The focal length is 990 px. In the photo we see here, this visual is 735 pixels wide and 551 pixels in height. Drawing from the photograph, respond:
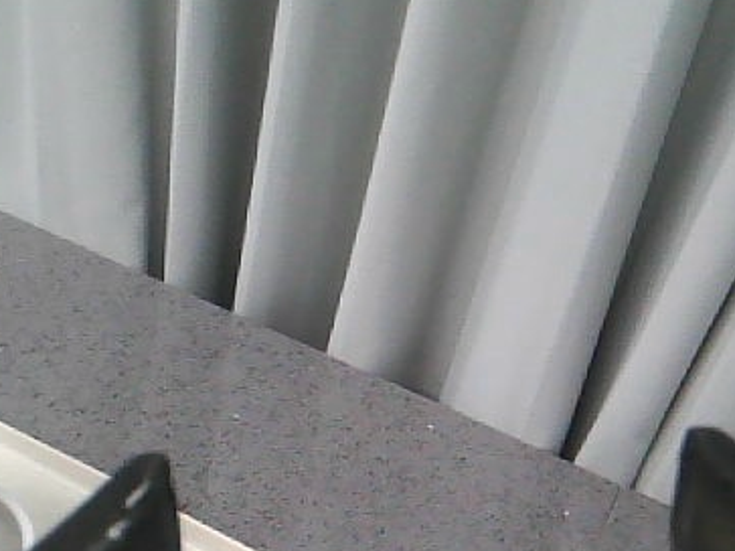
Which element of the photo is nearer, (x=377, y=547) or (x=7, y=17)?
(x=377, y=547)

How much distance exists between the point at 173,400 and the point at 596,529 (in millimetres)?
286

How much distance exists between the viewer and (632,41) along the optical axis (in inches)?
21.71

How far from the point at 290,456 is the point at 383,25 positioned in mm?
290

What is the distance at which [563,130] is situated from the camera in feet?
1.964

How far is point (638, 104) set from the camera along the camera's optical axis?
1.843ft

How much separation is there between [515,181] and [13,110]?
0.411 metres

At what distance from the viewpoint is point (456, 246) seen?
2.285 feet

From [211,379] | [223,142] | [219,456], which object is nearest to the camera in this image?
[219,456]

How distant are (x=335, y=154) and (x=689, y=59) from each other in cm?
26.4

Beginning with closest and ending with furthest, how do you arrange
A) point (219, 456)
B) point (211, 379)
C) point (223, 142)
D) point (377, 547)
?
1. point (377, 547)
2. point (219, 456)
3. point (211, 379)
4. point (223, 142)

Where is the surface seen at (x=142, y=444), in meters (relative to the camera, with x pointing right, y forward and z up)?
(-0.137, 0.625, -0.103)

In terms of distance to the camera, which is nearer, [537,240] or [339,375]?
[537,240]

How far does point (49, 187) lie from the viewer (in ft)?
2.632

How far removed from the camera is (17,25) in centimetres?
76.3

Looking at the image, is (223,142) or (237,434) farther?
(223,142)

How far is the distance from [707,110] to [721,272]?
97mm

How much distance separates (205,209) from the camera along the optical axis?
768 mm

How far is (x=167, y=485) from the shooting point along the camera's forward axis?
10.6 cm

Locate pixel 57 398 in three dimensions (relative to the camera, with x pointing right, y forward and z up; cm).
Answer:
(-19.6, 65.0, -7.7)

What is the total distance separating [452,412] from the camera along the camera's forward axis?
2.329 ft

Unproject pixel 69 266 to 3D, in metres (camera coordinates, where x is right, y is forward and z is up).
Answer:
(-0.227, 0.779, 0.007)
